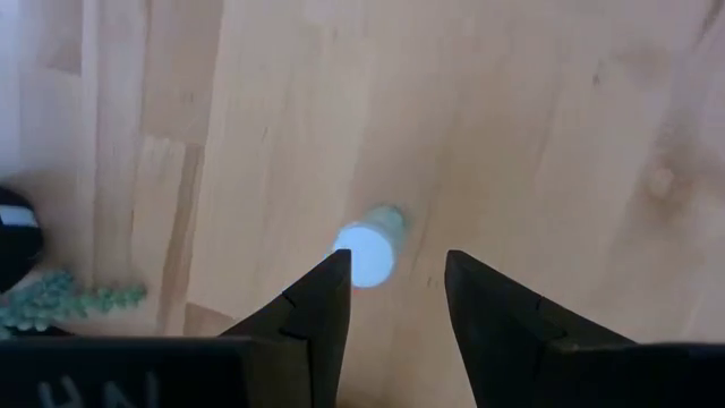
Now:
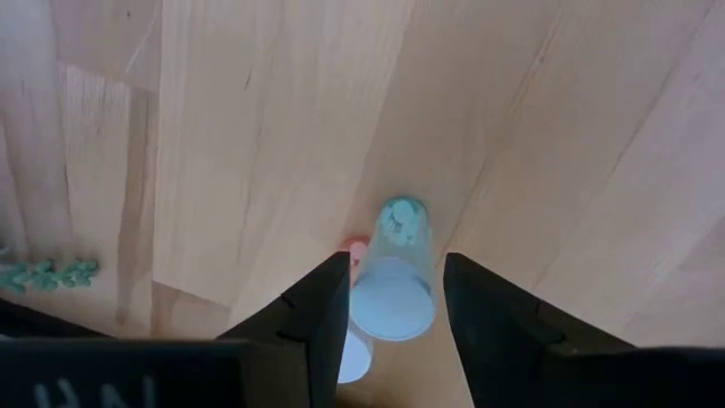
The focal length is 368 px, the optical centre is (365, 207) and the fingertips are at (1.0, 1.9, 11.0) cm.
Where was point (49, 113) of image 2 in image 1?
[128, 165]
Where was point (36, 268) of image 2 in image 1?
[98, 293]
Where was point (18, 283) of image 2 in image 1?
[82, 307]
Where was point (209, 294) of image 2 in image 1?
[230, 310]
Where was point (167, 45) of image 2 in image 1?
[213, 115]
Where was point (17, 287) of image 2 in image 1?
[79, 312]
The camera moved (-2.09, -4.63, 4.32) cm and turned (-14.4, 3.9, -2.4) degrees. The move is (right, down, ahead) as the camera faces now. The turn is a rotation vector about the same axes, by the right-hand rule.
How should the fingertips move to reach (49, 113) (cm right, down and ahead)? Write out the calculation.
In image 1: (128, 165)
Lens distortion: small
Corrected for the turn = (128, 165) rotated by (14.4, -3.9, 2.4) degrees = (77, 50)
Parallax in y = 50 − 113 = -63 px
Pixels from centre = 50 − 207 = -157 px
Depth = (focal length × move down − pixels from centre × move ahead) / parallax = (368 × (-4.63) − (-157) × 4.32) / (-63) = (-1703.84 − (-678.24)) / (-63) = -1025.6 / (-63) = 16.3 cm
Right of the camera ≈ -14.2 cm
Down from the camera ≈ -4.2 cm
From the fingertips = (right, down, depth) − fingertips = (-14.2, -4.2, 16.3) − (1.0, 1.9, 11.0) = (-15.2, -6.1, 5.3) cm
If I closed now, would that point be between the fingertips? no
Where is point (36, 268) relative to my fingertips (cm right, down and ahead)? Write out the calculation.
In image 1: (98, 293)
Lens distortion: small
Corrected for the turn = (98, 293) rotated by (14.4, -3.9, 2.4) degrees = (63, 189)
Parallax in y = 189 − 268 = -79 px
Pixels from centre = 189 − 207 = -18 px
Depth = (focal length × move down − pixels from centre × move ahead) / parallax = (368 × (-4.63) − (-18) × 4.32) / (-79) = (-1703.84 − (-77.76)) / (-79) = -1626.08 / (-79) = 20.6 cm
Right of the camera ≈ -18.7 cm
Down from the camera ≈ 3.4 cm
From the fingertips = (right, down, depth) − fingertips = (-18.7, 3.4, 20.6) − (1.0, 1.9, 11.0) = (-19.7, 1.5, 9.6) cm
If I closed now, would that point be between the fingertips? no
